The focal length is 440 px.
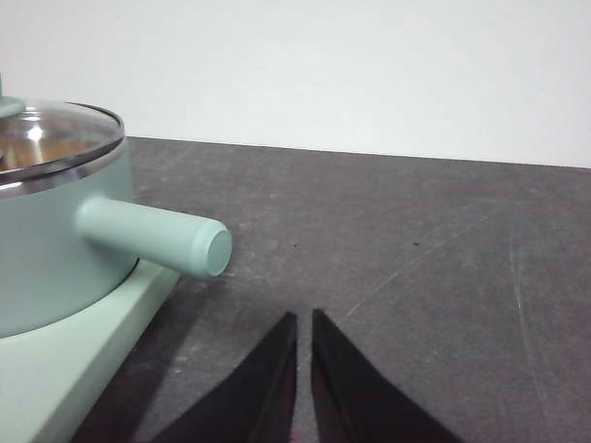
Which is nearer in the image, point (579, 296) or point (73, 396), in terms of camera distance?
point (73, 396)

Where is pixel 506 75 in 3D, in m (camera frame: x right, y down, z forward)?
(0.311, -0.216, 0.645)

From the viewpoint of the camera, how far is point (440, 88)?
0.666m

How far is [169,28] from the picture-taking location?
2.236 feet

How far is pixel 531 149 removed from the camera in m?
0.688

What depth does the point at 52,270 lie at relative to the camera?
242mm

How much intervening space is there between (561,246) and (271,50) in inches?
18.91

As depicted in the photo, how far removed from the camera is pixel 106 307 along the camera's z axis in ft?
0.878

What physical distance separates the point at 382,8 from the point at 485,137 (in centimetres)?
25.4

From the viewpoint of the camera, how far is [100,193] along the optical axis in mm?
251

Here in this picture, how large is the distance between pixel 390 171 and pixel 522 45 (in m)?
0.256

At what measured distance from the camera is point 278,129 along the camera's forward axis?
2.394ft

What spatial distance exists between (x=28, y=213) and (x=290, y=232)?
0.927 feet

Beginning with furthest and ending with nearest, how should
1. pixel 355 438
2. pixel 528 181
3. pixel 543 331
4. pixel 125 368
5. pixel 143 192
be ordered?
pixel 528 181 → pixel 143 192 → pixel 543 331 → pixel 125 368 → pixel 355 438

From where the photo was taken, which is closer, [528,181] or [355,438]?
[355,438]

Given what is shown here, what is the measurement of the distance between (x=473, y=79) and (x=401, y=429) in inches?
26.87

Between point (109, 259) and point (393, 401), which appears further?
point (109, 259)

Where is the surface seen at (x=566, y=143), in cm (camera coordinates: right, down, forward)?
(41.9, -12.1, 67.7)

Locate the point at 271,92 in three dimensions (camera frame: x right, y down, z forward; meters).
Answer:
(-0.039, -0.206, 0.704)

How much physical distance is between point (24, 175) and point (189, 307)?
0.173 meters

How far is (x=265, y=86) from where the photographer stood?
0.701 meters

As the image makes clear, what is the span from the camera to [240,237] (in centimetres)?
46.3

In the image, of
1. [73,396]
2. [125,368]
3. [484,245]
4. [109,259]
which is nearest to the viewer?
[73,396]
